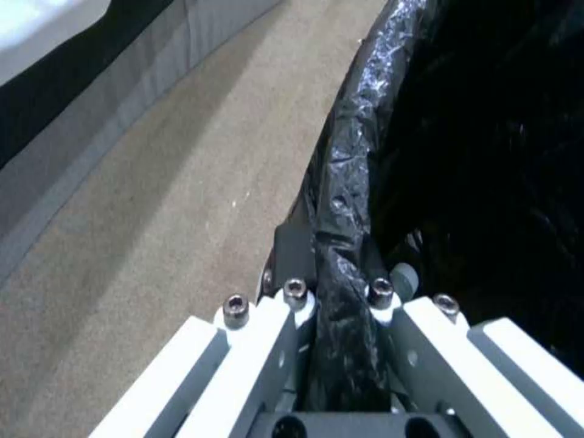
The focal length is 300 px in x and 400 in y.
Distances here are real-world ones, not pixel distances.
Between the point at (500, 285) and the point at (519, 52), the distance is 12.8 cm.
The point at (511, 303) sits 22.5 cm from the camera.
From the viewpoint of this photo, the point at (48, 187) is 47.3 cm away.
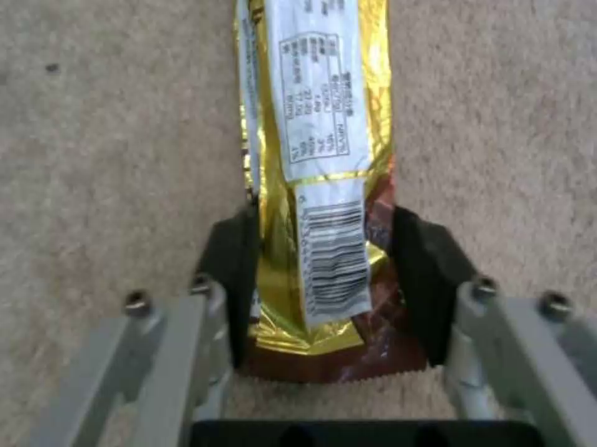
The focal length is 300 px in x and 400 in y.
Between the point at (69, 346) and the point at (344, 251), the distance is 10.6 cm.
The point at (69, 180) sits 11.6 cm from the camera.
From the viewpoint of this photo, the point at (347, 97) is 12.3 cm away.
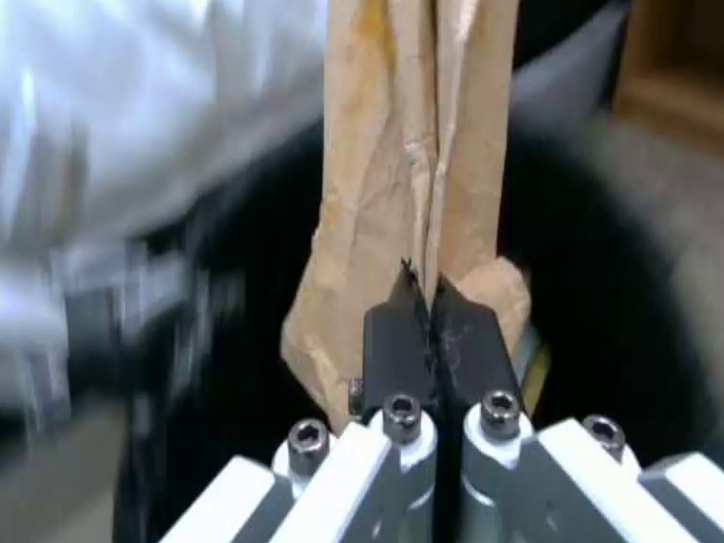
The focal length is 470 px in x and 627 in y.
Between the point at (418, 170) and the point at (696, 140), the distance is 116.0 cm.
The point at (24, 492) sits 69.3 cm from the camera.
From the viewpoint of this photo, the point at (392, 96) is 15.0 cm away.
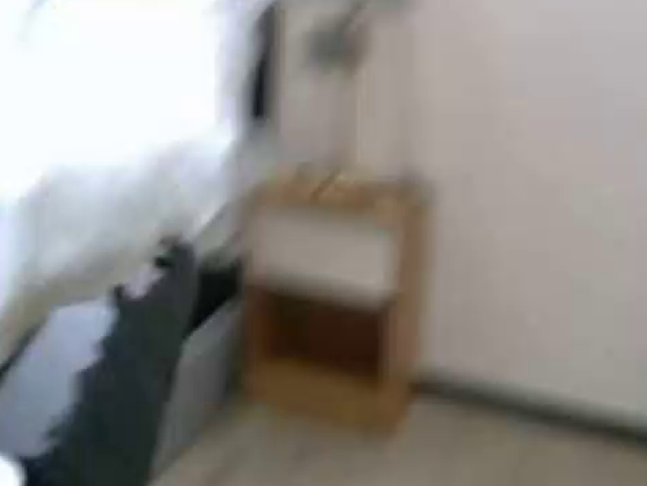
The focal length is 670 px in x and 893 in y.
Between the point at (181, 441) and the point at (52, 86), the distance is 66.0 cm.
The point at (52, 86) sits 154.5 cm from the camera.
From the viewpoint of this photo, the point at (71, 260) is 113.3 cm away.
